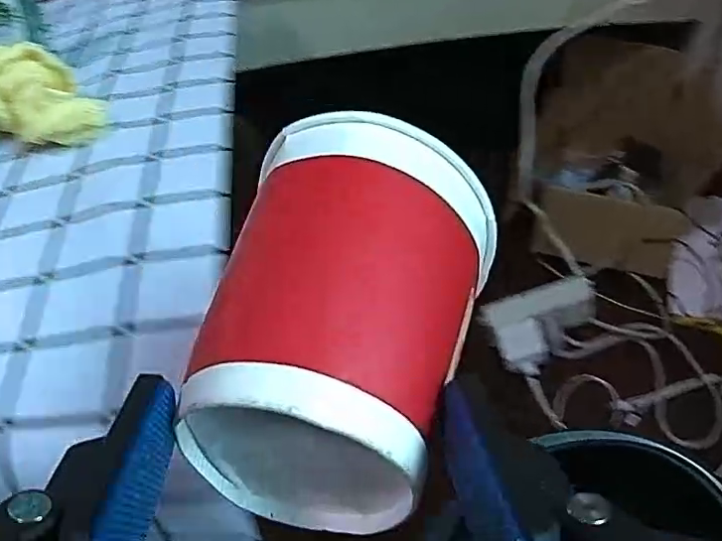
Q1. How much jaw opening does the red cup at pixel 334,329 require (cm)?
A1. 5cm

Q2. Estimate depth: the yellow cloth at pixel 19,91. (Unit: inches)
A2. 13in

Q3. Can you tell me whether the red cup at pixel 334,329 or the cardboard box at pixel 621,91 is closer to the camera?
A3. the red cup

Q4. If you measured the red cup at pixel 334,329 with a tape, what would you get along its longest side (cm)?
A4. 10cm

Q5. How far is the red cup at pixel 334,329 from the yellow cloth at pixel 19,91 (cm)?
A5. 31cm

